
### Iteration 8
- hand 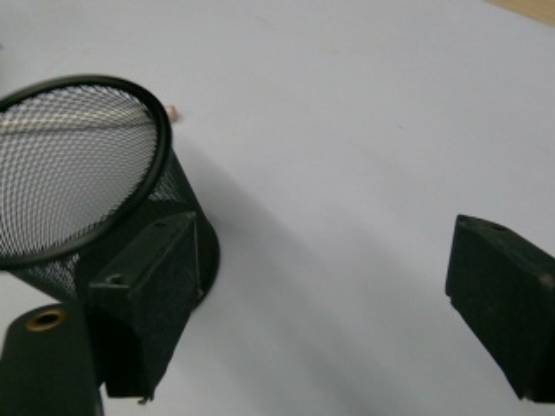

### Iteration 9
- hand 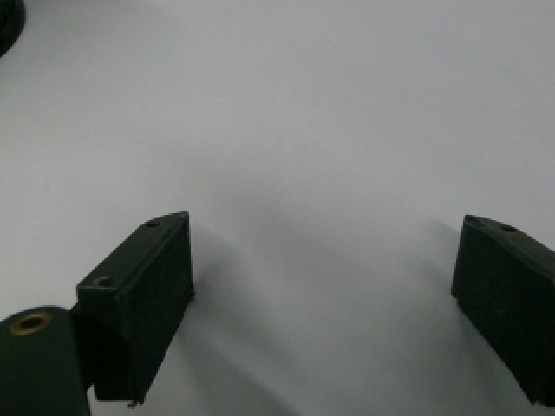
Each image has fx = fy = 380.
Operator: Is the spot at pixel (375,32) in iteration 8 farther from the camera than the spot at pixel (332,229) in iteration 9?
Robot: Yep.
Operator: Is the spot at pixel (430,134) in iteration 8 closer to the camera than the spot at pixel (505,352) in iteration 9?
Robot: Nope.
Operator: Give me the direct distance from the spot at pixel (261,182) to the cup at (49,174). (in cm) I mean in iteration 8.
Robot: About 11.9 cm.
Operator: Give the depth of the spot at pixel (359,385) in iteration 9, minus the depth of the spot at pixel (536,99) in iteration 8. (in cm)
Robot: -17.4 cm.
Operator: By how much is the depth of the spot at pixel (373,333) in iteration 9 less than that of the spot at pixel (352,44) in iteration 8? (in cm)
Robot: 21.8 cm.
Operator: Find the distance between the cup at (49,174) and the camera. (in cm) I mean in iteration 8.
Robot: About 17.4 cm.
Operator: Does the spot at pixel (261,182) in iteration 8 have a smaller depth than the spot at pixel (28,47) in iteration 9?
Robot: Nope.
